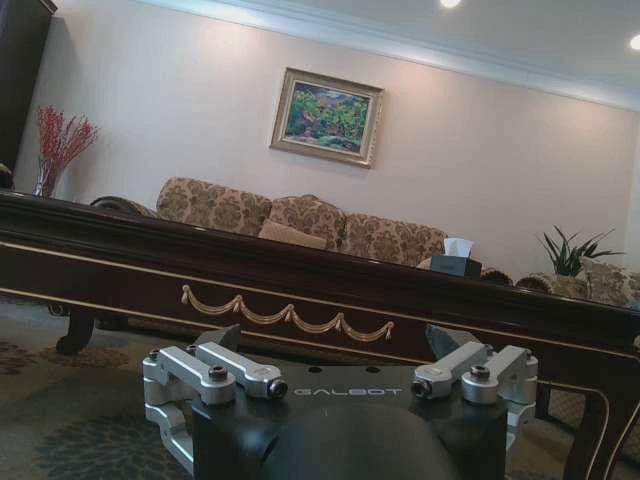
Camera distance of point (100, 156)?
2.86 meters

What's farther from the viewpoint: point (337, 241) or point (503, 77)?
Point (503, 77)

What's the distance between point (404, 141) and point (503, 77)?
1.01 meters

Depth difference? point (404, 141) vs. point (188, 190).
0.45 meters

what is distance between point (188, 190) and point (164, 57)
1.17 meters

